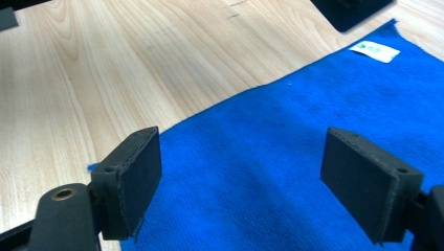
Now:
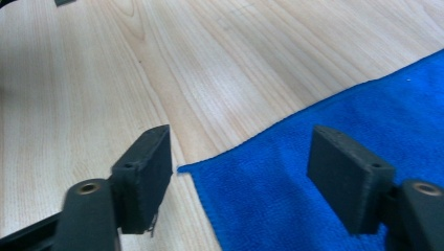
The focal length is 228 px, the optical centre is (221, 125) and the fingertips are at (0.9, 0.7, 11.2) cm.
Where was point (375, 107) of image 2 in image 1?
[258, 107]
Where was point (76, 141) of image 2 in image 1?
[3, 150]
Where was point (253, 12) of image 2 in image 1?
[175, 31]
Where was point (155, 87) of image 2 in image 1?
[80, 100]
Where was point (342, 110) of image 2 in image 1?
[232, 111]
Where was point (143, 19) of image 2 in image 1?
[79, 41]
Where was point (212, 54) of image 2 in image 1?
[133, 70]
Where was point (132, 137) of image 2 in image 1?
[54, 144]
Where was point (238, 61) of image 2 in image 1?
[155, 74]
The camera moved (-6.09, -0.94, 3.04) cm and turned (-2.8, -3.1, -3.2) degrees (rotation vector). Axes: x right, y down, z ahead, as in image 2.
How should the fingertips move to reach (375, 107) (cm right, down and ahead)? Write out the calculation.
Match in image 1: (258, 107)
Lens distortion: small
Without the rotation = (258, 107) rotated by (2.8, 3.1, 3.2) degrees = (272, 98)
Shift in x = 272 − 375 = -103 px
Pixels from centre = 272 − 221 = 51 px
Depth = (focal length × move right − pixels from centre × move ahead) / shift = (228 × (-6.09) − 51 × 3.04) / (-103) = (-1388.52 − 155.04) / (-103) = -1543.56 / (-103) = 15.0 cm
Right of the camera = (x − centre x) × depth / focal length = (375 − 221) × 15.0 / 228 = 10.1 cm
Down from the camera = (y − centre y) × depth / focal length = (107 − 125) × 15.0 / 228 = -1.2 cm
Offset = (right, down, depth) − fingertips = (10.1, -1.2, 15.0) − (0.9, 0.7, 11.2) = (9.2, -1.9, 3.8) cm
Between the fingers? no
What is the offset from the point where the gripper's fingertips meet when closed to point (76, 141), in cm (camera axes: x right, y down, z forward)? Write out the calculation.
Match in image 1: (3, 150)
Lens distortion: small
Without the rotation = (3, 150) rotated by (2.8, 3.1, 3.2) degrees = (25, 127)
Shift in x = 25 − 76 = -51 px
Pixels from centre = 25 − 221 = -196 px
Depth = (focal length × move right − pixels from centre × move ahead) / shift = (228 × (-6.09) − (-196) × 3.04) / (-51) = (-1388.52 − (-595.84)) / (-51) = -792.68 / (-51) = 15.5 cm
Right of the camera = (x − centre x) × depth / focal length = (76 − 221) × 15.5 / 228 = -9.9 cm
Down from the camera = (y − centre y) × depth / focal length = (141 − 125) × 15.5 / 228 = 1.1 cm
Offset = (right, down, depth) − fingertips = (-9.9, 1.1, 15.5) − (0.9, 0.7, 11.2) = (-10.8, 0.4, 4.3) cm
Between the fingers? no
